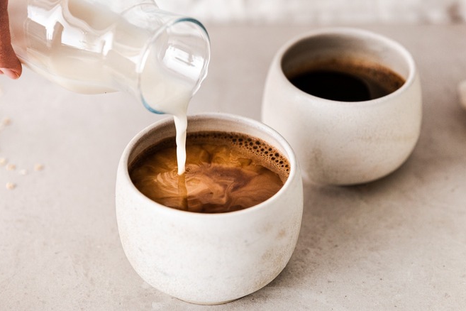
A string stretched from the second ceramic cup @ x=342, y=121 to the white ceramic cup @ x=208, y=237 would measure 12 cm.
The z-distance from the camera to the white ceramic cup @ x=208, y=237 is 43 cm.
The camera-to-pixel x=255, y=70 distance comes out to 67 cm.
